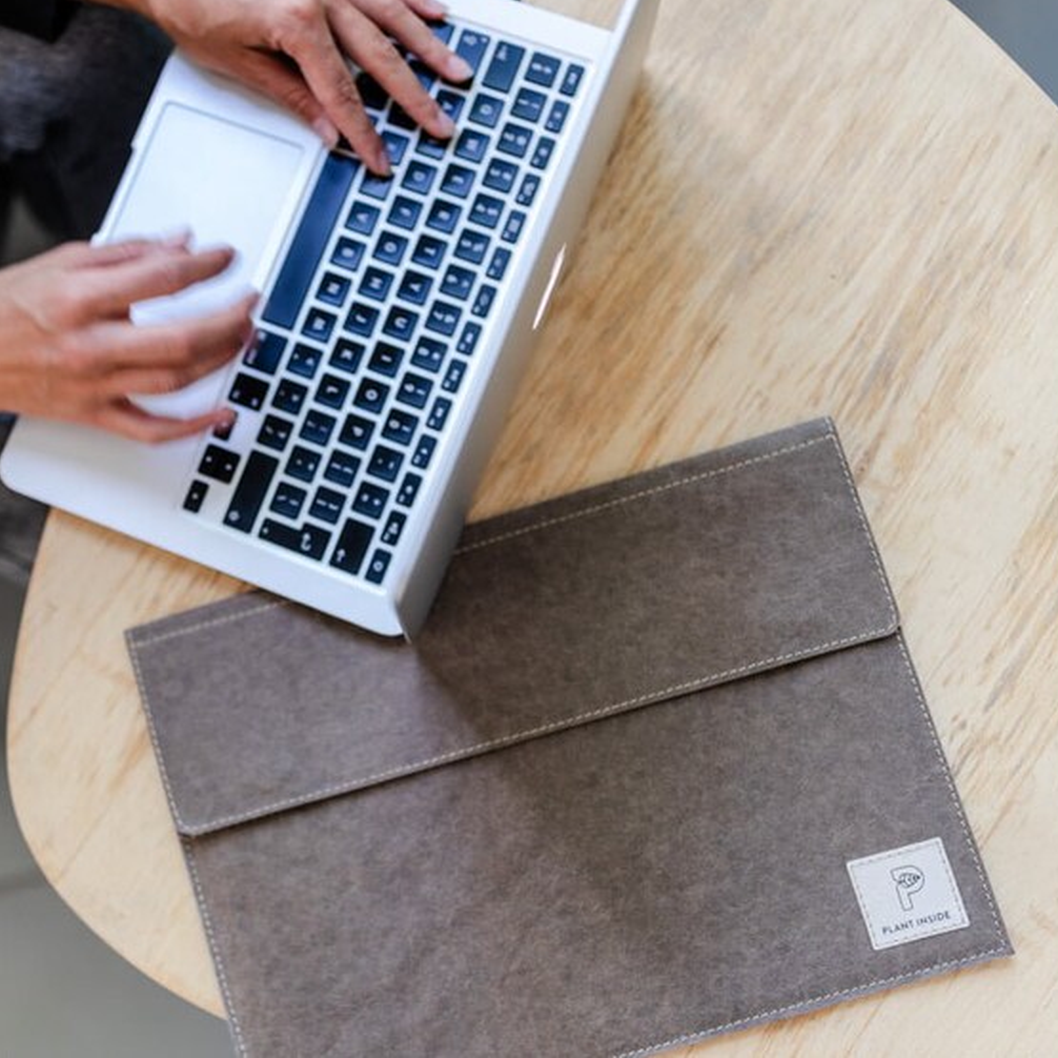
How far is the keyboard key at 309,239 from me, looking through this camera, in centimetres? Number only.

106.4

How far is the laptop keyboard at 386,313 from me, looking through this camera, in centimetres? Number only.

104.6

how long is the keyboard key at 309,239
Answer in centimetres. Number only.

8.6

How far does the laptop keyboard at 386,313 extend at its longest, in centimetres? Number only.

26.2

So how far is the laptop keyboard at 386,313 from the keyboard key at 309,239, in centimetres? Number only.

5.4

